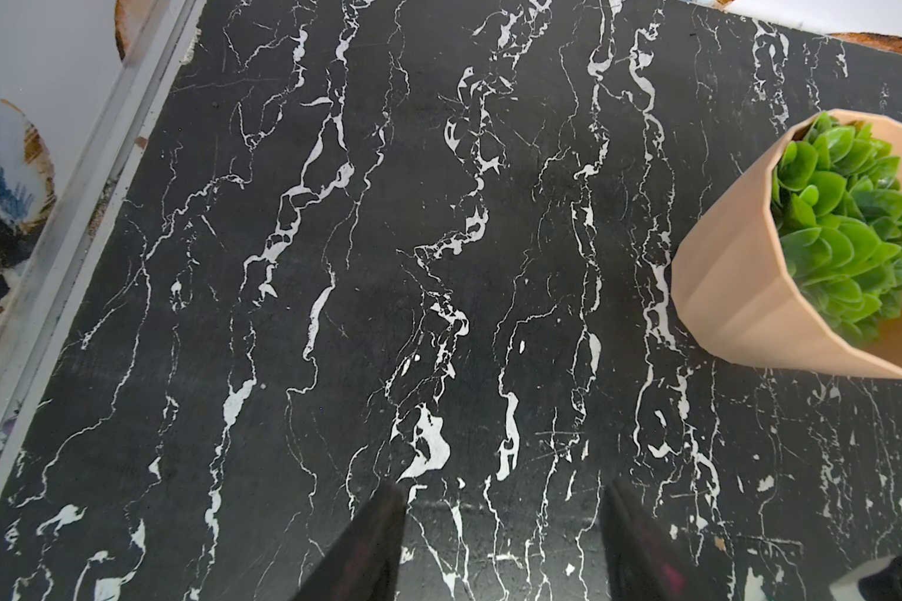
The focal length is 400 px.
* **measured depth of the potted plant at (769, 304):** 19.8 cm
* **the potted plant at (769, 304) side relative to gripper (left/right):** Right
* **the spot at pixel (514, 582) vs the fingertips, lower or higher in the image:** Lower
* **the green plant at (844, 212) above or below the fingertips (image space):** Above
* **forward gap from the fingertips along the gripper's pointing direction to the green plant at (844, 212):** 12.2 cm
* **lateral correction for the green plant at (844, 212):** Right 16.4 cm
